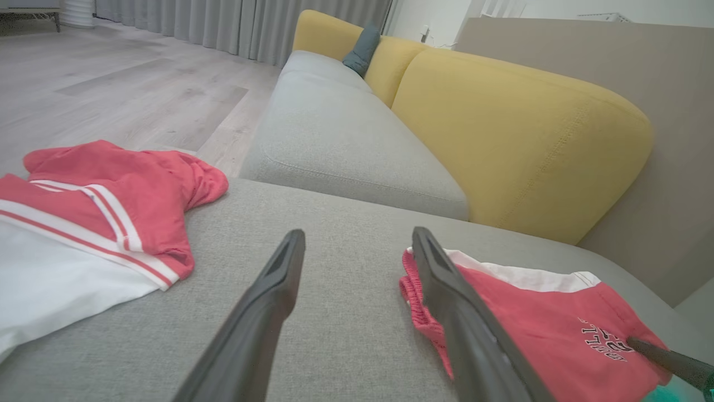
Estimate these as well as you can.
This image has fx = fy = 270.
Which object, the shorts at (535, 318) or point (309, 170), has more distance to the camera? Point (309, 170).
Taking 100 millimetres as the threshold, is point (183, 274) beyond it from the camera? Yes.
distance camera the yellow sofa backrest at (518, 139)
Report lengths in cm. 65.5 centimetres.
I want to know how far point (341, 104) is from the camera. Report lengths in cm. 97.1 centimetres.
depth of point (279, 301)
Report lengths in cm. 7.5 centimetres.
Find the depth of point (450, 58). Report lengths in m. 1.101 metres.
